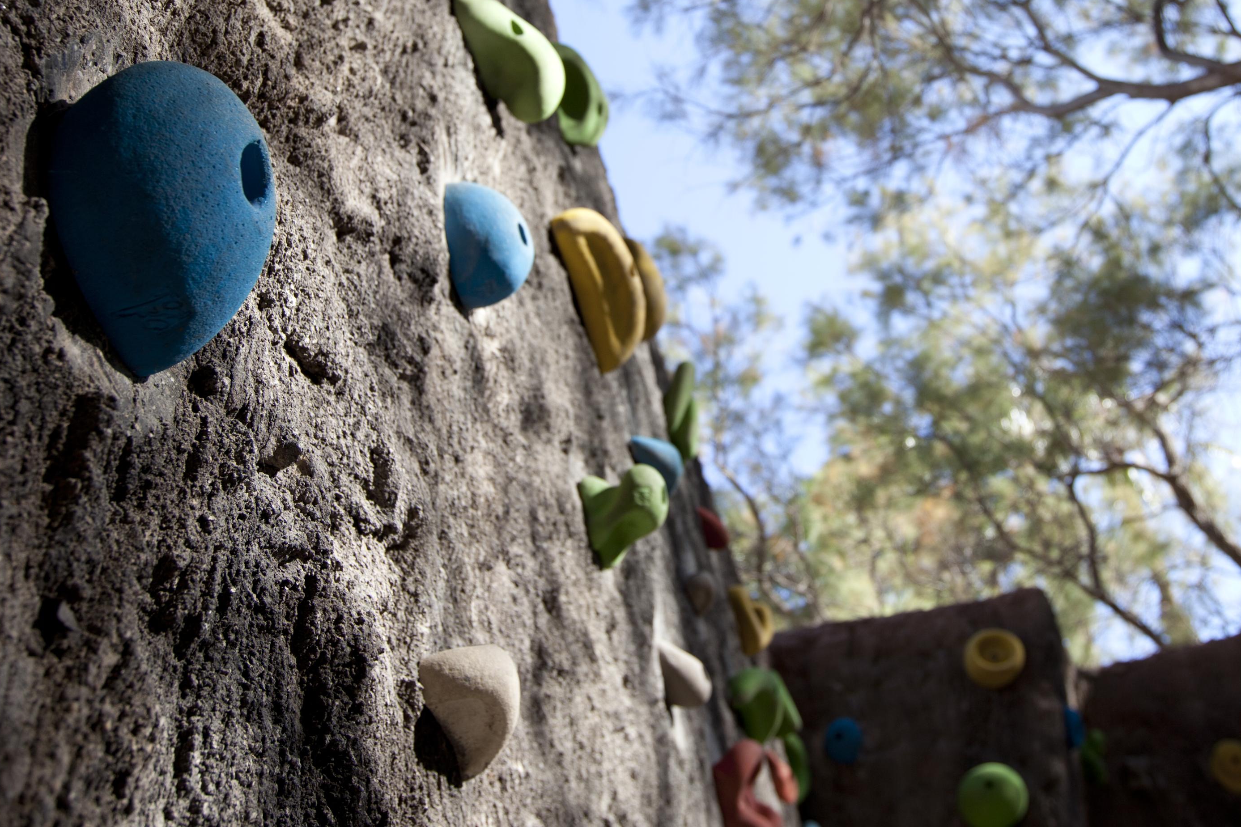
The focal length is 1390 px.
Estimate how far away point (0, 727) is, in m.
0.460
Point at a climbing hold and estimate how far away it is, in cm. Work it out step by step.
Position in the image: (161, 207)
Edges: (156, 61), (166, 367)
Apparent size = sqrt((166 - 156)**2 + (367 - 61)**2) = 306 px
Actual size ~ 12.0 cm
Distance from the camera = focal length * actual size / apparent size = 1390 * 12.0 / 306 = 54.5 cm
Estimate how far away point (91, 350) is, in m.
0.530
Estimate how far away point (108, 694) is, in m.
0.499
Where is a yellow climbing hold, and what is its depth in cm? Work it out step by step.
Position in the image: (601, 282)
Edges: (578, 209), (624, 360)
Apparent size = sqrt((624 - 578)**2 + (360 - 209)**2) = 158 px
Actual size ~ 12.0 cm
Distance from the camera = focal length * actual size / apparent size = 1390 * 12.0 / 158 = 105.6 cm
